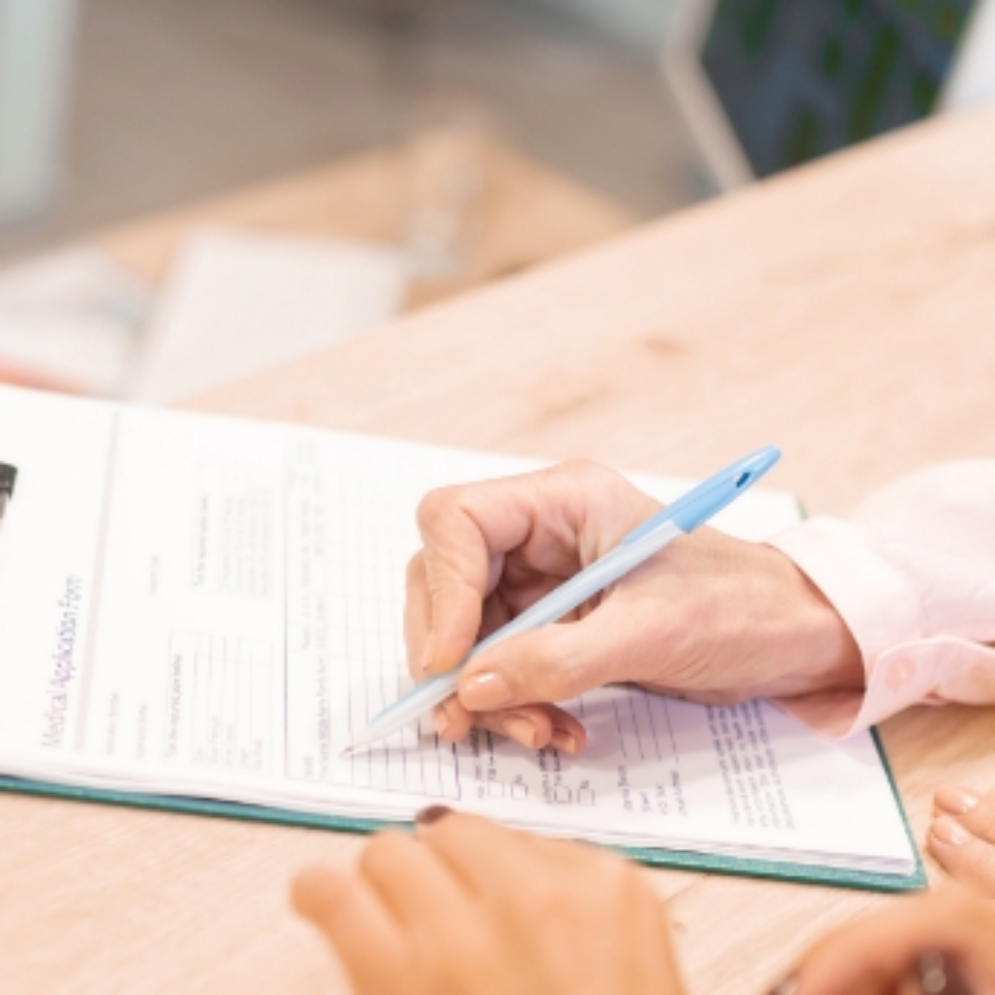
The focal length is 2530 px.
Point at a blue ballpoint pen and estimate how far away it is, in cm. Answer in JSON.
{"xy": [581, 587], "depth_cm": 66.2}
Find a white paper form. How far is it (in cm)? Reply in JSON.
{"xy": [300, 648], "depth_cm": 68.2}
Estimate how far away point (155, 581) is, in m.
0.689
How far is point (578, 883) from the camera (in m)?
0.577
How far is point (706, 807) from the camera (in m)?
0.668
